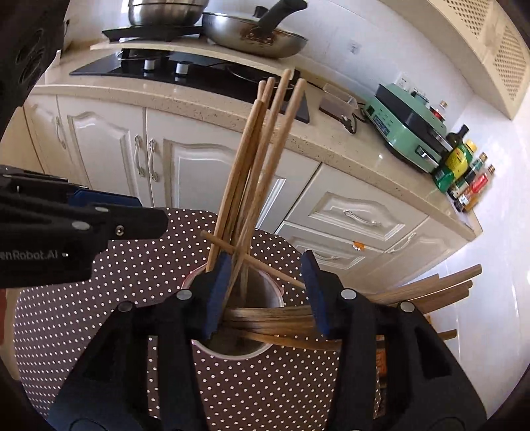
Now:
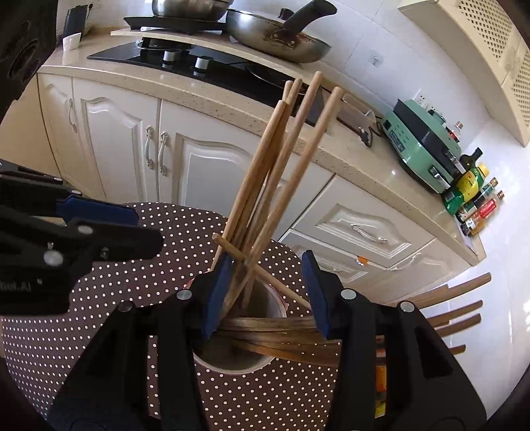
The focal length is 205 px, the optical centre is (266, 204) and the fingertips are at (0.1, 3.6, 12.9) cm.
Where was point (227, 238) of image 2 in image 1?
[218, 233]
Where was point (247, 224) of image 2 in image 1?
[235, 218]
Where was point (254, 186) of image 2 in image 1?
[239, 181]
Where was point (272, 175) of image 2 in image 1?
[253, 169]
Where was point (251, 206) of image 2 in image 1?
[238, 201]
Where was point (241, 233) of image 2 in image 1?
[231, 228]
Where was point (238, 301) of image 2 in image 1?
[235, 289]
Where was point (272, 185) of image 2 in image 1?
[254, 178]
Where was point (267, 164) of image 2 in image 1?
[249, 159]
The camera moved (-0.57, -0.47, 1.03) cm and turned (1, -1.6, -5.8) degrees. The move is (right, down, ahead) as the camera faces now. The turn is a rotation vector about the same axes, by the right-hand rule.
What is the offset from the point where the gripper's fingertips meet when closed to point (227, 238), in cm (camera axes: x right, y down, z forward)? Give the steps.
In image 1: (218, 233)
Lens distortion: small
Without the rotation = (218, 233) rotated by (-1, 1.6, 5.8) degrees = (221, 232)
Shift in x = 221 - 227 = -6 px, too small to triangulate
Estimated depth ~ 11.9 cm
Right of the camera = (x - centre x) * depth / focal length = (227 - 266) * 11.9 / 205 = -2.3 cm
Down from the camera = (y - centre y) * depth / focal length = (238 - 204) * 11.9 / 205 = 2.0 cm
From the fingertips = (right, down, depth) - fingertips = (-2.3, 2.0, 11.9) - (0.1, 3.6, 12.9) = (-2.4, -1.6, -1.0) cm
Would closing now pinch that exact spot? no
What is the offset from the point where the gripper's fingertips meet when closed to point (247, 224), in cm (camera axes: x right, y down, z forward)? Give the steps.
In image 1: (235, 218)
Lens distortion: small
Without the rotation = (235, 218) rotated by (-1, 1.6, 5.8) degrees = (239, 219)
Shift in x = 239 - 247 = -8 px, too small to triangulate
Estimated depth ~ 12.2 cm
Right of the camera = (x - centre x) * depth / focal length = (247 - 266) * 12.2 / 205 = -1.1 cm
Down from the camera = (y - centre y) * depth / focal length = (224 - 204) * 12.2 / 205 = 1.2 cm
From the fingertips = (right, down, depth) - fingertips = (-1.1, 1.2, 12.2) - (0.1, 3.6, 12.9) = (-1.2, -2.4, -0.7) cm
Would closing now pinch that exact spot? no
